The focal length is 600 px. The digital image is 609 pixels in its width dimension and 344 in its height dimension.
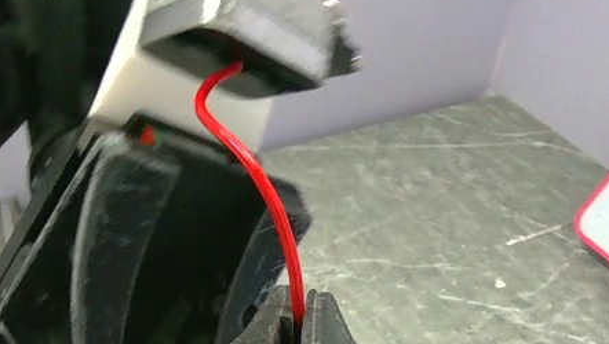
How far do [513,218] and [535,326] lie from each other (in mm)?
167

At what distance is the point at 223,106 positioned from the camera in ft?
0.621

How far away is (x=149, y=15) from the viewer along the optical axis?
169mm

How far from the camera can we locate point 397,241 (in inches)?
26.08

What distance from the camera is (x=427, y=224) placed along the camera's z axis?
684 mm

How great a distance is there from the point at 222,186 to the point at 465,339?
433mm

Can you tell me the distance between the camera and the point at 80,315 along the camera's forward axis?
0.165 m

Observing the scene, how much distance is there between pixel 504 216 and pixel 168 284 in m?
0.584

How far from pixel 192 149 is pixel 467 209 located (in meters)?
0.576

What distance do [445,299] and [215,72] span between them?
1.575ft

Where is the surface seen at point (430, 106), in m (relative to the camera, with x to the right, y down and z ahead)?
(0.195, -0.099, 0.926)

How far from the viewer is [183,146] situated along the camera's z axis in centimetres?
18.0

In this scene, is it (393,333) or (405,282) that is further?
(405,282)

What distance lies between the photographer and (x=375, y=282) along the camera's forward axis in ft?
1.997

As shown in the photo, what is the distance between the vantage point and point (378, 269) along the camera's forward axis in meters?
0.626

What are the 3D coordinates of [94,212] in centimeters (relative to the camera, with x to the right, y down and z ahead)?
(-5.6, 1.1, 16.3)

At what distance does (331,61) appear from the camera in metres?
0.173

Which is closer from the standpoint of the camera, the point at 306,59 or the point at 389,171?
the point at 306,59

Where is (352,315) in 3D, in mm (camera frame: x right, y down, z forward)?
(47, 141, 573)

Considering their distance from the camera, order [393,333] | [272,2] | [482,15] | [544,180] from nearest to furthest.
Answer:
[272,2] < [393,333] < [544,180] < [482,15]

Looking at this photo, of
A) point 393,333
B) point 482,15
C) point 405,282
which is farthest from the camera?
point 482,15

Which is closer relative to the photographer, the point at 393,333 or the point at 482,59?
the point at 393,333

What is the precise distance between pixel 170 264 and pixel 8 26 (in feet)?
0.368
